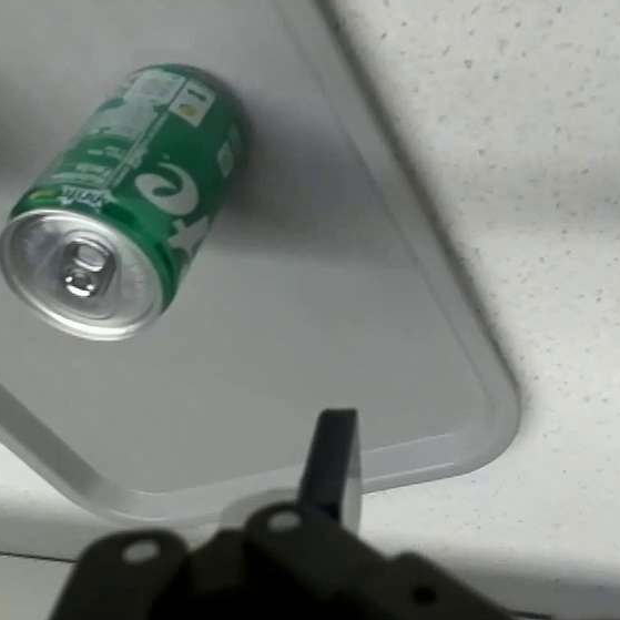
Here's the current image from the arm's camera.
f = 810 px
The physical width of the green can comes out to 5.4 centimeters.
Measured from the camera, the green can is 25.2 centimeters away.
